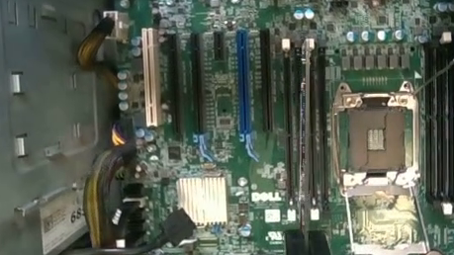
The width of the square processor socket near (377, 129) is 4.9 cm.
